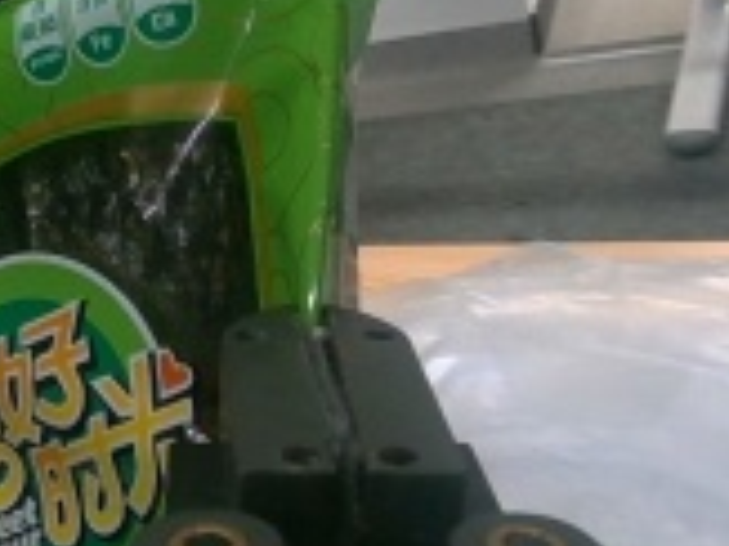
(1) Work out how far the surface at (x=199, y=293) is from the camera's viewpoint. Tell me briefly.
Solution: Along the camera's viewing axis, the surface at (x=199, y=293) is 5.1 inches out.
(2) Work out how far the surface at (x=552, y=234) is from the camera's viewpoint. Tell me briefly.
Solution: Along the camera's viewing axis, the surface at (x=552, y=234) is 56.3 inches out.
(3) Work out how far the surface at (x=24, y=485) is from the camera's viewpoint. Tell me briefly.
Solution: Along the camera's viewing axis, the surface at (x=24, y=485) is 5.7 inches out.
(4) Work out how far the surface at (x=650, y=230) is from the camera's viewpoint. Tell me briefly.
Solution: Along the camera's viewing axis, the surface at (x=650, y=230) is 54.2 inches out.
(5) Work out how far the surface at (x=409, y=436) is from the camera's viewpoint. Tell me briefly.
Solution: Along the camera's viewing axis, the surface at (x=409, y=436) is 3.3 inches out.
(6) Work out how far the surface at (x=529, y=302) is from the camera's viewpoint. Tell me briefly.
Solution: Along the camera's viewing axis, the surface at (x=529, y=302) is 11.0 inches out.
